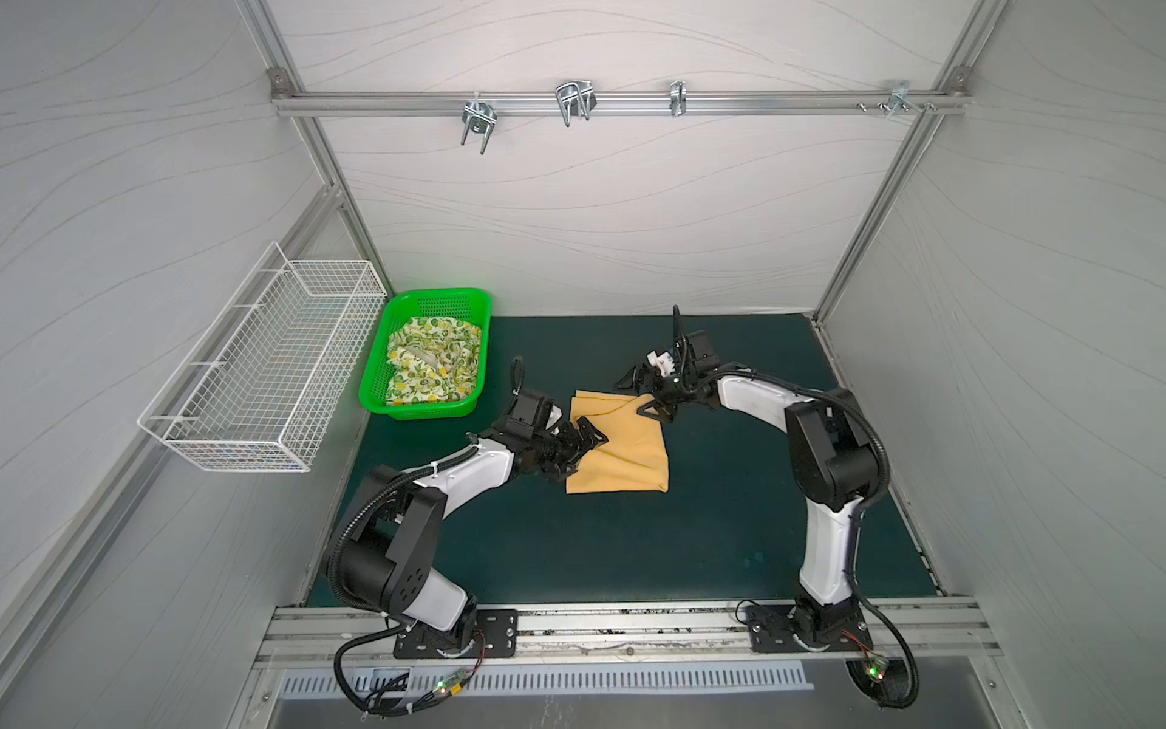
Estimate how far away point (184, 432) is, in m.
0.575
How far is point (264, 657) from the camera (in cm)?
74.0
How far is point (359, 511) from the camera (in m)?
0.444
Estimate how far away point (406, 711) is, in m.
0.662
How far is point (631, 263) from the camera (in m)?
1.151
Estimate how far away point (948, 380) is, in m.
0.829
